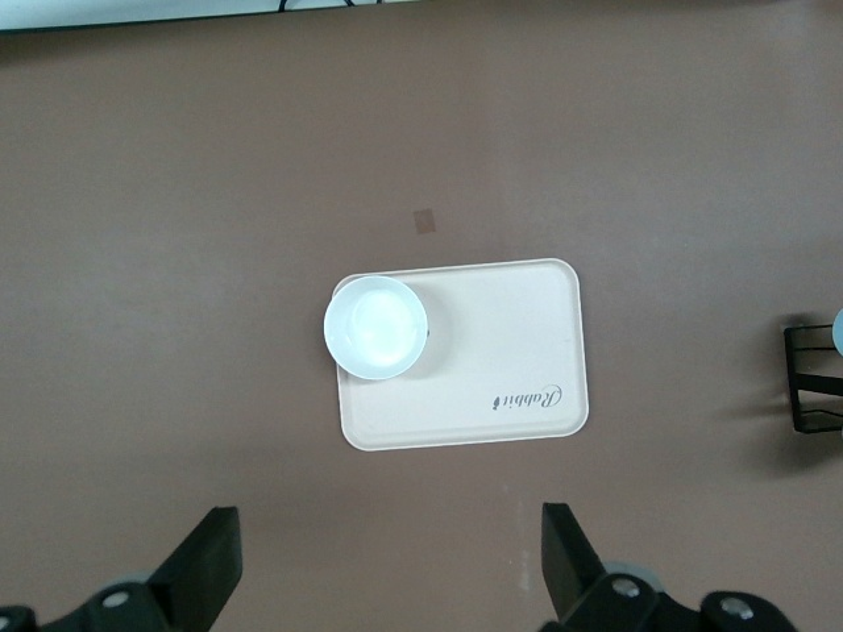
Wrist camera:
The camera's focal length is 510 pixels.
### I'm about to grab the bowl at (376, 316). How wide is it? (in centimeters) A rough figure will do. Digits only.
12

